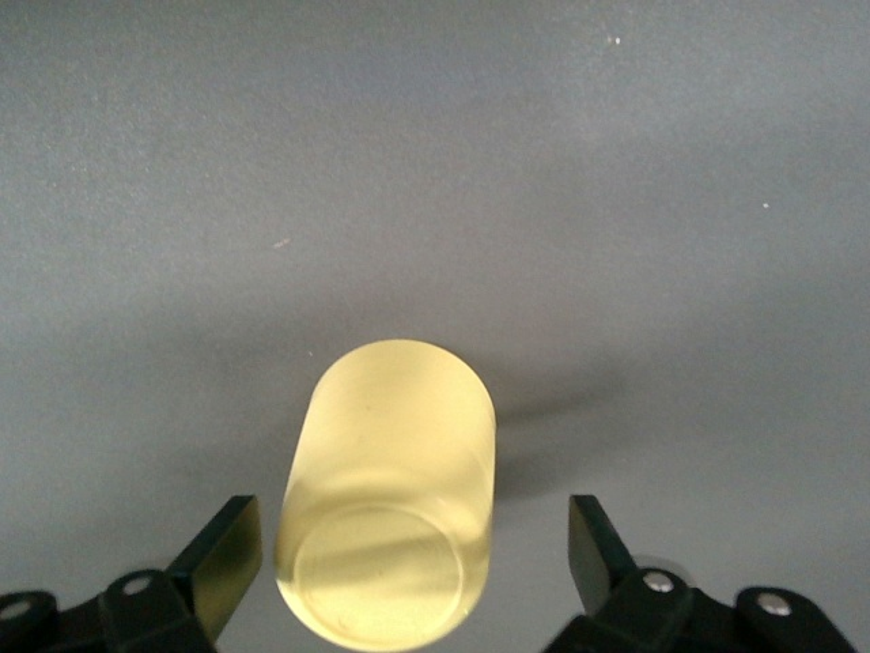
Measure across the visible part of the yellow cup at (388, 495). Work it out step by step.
Actual size ~ 5.7 cm
Edge pixels: (289, 477), (491, 514)
Size in pixels = sqrt((491 - 289)**2 + (514 - 477)**2) = 205 px
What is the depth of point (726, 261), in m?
0.198
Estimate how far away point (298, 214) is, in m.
0.188
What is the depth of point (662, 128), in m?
0.184
